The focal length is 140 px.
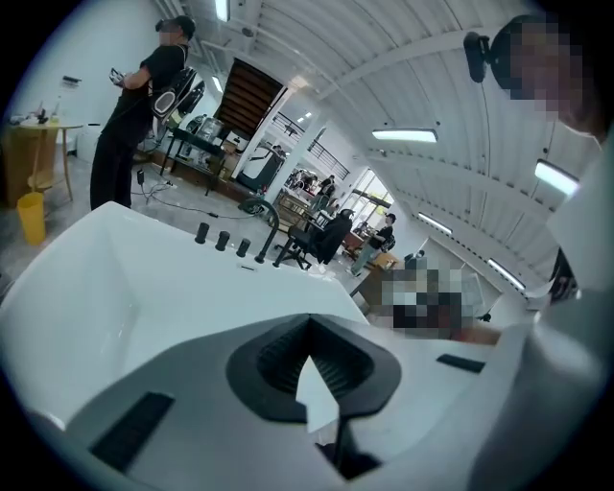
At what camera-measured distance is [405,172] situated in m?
2.908

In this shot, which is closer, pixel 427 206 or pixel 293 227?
pixel 293 227

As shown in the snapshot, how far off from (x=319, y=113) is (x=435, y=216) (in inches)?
156.48

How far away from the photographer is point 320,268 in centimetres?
254.6

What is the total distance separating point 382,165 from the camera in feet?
11.204

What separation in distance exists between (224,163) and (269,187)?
3.376ft

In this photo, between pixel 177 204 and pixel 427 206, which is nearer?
pixel 177 204

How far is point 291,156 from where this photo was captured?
271.9cm

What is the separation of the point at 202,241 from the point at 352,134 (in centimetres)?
362.7

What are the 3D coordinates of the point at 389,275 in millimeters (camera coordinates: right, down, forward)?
(1114, 445, 1852)

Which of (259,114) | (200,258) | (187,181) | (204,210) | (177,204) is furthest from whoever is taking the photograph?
(259,114)

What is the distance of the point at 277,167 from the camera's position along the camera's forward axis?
306.1 centimetres

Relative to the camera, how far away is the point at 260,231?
7.607 ft

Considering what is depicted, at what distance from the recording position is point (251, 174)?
2958 millimetres

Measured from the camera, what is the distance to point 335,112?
2386mm

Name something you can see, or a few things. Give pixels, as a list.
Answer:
- faucet (274, 225)

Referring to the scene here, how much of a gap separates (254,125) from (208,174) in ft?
7.717

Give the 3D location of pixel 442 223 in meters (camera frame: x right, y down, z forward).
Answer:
(3.618, -0.544, 3.092)
